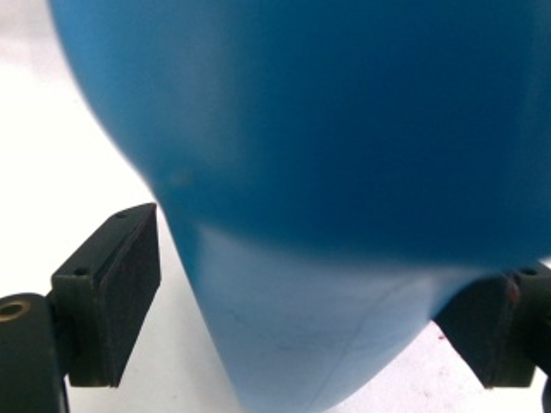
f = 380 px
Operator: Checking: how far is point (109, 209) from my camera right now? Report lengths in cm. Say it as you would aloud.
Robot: twenty centimetres
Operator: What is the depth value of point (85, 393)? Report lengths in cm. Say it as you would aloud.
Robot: fifteen centimetres
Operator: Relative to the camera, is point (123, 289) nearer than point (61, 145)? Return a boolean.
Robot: true
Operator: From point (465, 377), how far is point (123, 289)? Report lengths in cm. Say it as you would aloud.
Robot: fifteen centimetres
